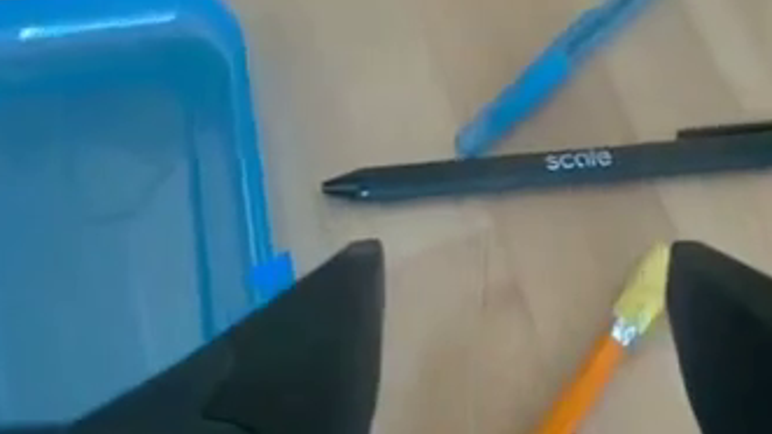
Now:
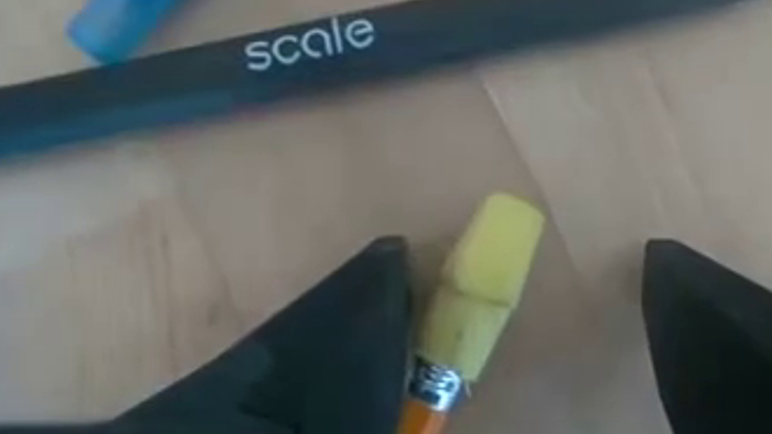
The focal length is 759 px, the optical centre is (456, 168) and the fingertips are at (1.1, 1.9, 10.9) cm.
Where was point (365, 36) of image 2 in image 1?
[606, 160]
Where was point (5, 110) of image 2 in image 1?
[425, 174]
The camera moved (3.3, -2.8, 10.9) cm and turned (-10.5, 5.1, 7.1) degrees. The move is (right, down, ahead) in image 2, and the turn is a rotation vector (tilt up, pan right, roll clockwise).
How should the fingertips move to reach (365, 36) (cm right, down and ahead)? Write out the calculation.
Match in image 1: (606, 160)
Lens distortion: small
Corrected for the turn = (606, 160) rotated by (10.5, -5.1, -7.1) degrees = (528, 6)
Disparity in x = 528 - 365 = 163 px
Pixels from centre = 528 - 456 = 72 px
Depth = (focal length * move right - pixels from centre * move ahead) / disparity = (759 * 3.3 - 72 * 10.9) / 163 = (2504.7 - 784.8) / 163 = 1719.9 / 163 = 10.6 cm
Right of the camera = (x - centre x) * depth / focal length = (365 - 456) * 10.6 / 759 = -1.3 cm
Down from the camera = (y - centre y) * depth / focal length = (36 - 168) * 10.6 / 759 = -1.8 cm
From the fingertips = (right, down, depth) - fingertips = (-1.3, -1.8, 10.6) - (1.1, 1.9, 10.9) = (-2.4, -3.7, -0.3) cm
Is that point where the fingertips would close? no
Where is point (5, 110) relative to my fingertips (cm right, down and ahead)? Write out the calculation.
Match in image 1: (425, 174)
Lens distortion: small
Corrected for the turn = (425, 174) rotated by (10.5, -5.1, -7.1) degrees = (348, 41)
Disparity in x = 348 - 5 = 343 px
Pixels from centre = 348 - 456 = -108 px
Depth = (focal length * move right - pixels from centre * move ahead) / disparity = (759 * 3.3 - (-108) * 10.9) / 343 = (2504.7 - (-1177.2)) / 343 = 3681.9 / 343 = 10.7 cm
Right of the camera = (x - centre x) * depth / focal length = (5 - 456) * 10.7 / 759 = -6.4 cm
Down from the camera = (y - centre y) * depth / focal length = (110 - 168) * 10.7 / 759 = -0.8 cm
From the fingertips = (right, down, depth) - fingertips = (-6.4, -0.8, 10.7) - (1.1, 1.9, 10.9) = (-7.5, -2.7, -0.2) cm
Is that point where the fingertips would close? no
